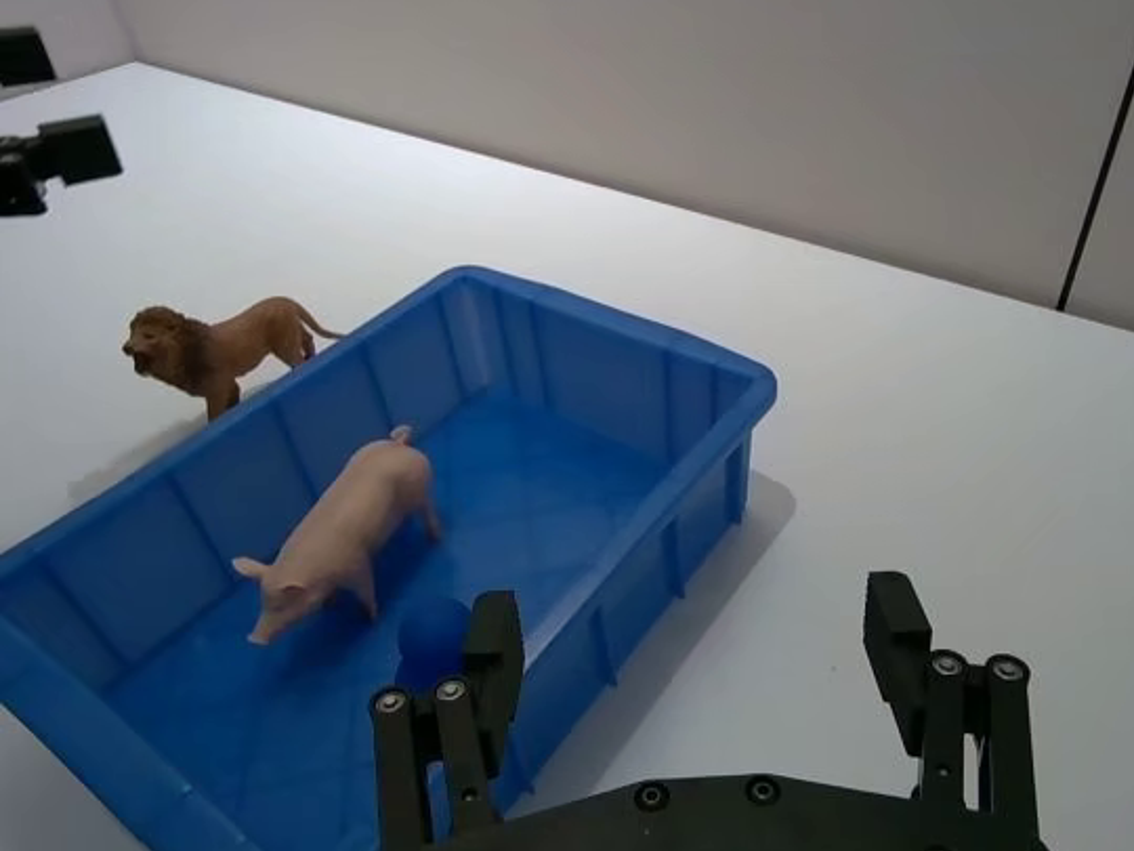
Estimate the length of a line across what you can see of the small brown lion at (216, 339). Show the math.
True size: about 7.4 cm
Edges: (155, 379), (286, 296)
Apparent size = sqrt((286 - 155)^2 + (379 - 296)^2) = 155 px
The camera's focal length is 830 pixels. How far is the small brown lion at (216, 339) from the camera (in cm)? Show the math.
Depth = focal length * true size / apparent size = 830 * 7.4 / 155 = 39.6 cm
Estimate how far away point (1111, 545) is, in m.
0.35
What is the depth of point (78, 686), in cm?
23.2
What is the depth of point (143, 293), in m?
0.53
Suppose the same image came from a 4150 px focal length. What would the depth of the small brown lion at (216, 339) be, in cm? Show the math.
Depth = focal length * true size / apparent size = 4150 * 7.4 / 155 = 198.1 cm
